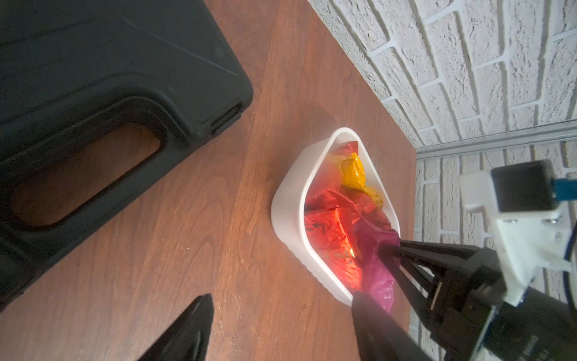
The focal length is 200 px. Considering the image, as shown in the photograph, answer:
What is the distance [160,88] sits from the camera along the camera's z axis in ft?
0.395

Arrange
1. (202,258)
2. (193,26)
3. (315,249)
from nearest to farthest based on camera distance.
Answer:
1. (193,26)
2. (202,258)
3. (315,249)

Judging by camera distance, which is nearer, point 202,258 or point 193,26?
point 193,26

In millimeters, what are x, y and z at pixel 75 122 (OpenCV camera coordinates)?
(-102, -30, 99)

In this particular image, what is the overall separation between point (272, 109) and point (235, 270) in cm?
18.8

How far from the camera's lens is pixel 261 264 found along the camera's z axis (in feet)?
0.785

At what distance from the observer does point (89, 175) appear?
5.68 inches

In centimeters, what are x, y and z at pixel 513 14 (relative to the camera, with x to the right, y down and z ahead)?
(35.7, -24.9, 31.5)

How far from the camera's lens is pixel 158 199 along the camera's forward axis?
6.85 inches

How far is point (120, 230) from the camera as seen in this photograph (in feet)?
0.514

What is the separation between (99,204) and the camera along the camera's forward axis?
0.371ft

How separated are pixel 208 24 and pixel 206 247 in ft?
0.575

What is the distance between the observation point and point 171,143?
0.461 ft

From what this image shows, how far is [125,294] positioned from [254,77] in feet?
0.787

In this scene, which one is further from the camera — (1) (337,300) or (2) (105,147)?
(1) (337,300)

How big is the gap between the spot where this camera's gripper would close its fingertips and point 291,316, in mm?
202

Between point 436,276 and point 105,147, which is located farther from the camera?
point 436,276

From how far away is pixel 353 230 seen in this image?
0.217m

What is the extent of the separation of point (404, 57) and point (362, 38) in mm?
98

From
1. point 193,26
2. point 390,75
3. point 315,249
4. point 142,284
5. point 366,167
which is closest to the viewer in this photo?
point 193,26

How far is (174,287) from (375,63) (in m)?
0.505

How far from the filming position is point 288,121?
0.284 metres

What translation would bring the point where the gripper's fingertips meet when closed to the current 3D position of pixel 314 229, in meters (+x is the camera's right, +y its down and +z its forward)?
(0.031, -0.008, 0.115)

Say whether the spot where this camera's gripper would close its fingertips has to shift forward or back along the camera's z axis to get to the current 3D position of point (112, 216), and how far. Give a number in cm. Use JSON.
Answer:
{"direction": "forward", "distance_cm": 2.6}

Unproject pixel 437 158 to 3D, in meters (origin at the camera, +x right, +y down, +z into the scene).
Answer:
(0.505, -0.084, 0.664)

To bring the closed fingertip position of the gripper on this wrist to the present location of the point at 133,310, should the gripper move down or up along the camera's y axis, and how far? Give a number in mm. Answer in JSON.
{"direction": "down", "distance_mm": 41}

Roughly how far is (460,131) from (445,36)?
1.059ft
